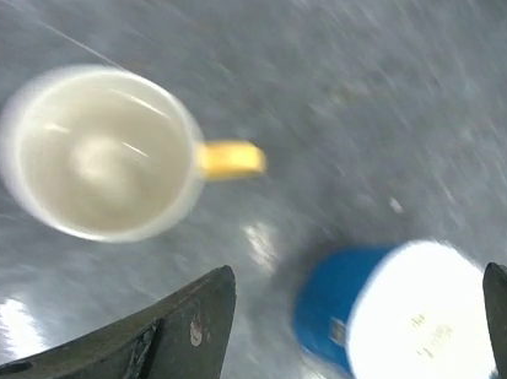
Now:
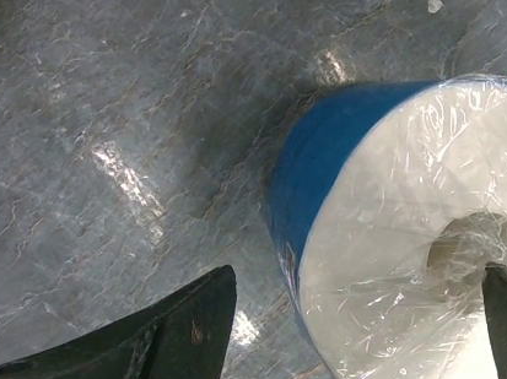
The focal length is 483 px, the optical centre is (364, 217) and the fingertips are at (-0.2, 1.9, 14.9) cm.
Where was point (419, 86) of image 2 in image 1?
[389, 247]
